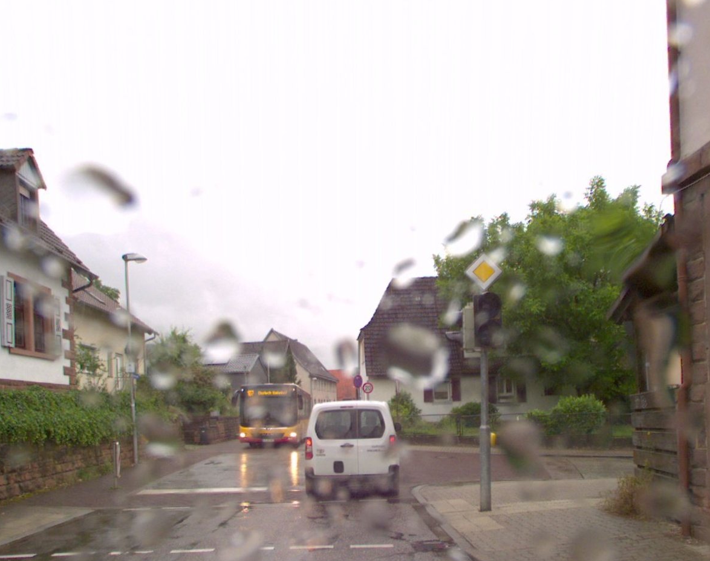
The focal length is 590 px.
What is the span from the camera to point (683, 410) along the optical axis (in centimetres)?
578

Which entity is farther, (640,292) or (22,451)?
(22,451)

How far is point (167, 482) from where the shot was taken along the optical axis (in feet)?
42.0

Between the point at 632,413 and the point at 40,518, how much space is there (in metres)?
9.15

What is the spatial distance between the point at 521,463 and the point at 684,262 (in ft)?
36.9

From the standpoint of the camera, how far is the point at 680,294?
19.6 feet

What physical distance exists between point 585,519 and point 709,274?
3.18 m

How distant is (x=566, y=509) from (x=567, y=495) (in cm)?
148

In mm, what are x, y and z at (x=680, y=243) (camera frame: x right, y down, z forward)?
(3217, -318, 6091)

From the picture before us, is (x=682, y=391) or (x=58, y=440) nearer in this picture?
(x=682, y=391)

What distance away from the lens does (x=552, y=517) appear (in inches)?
285

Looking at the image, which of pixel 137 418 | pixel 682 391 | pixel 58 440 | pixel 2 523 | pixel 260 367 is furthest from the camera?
pixel 260 367

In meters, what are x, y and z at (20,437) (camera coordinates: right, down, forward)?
(-6.74, 3.11, 11.31)

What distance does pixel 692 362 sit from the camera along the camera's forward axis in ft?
19.1

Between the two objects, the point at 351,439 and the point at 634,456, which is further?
the point at 351,439

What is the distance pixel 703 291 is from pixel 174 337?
38225 mm

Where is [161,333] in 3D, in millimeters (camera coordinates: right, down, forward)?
(-13570, 3723, 41015)

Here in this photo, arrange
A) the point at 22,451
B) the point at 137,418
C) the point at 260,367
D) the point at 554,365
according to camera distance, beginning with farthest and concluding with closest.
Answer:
the point at 260,367, the point at 554,365, the point at 137,418, the point at 22,451

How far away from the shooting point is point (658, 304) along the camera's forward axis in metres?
7.03

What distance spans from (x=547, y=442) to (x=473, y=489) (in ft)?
38.9

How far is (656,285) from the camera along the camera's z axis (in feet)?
25.6

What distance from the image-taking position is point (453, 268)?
9.00 metres

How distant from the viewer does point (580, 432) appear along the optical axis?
2097 cm
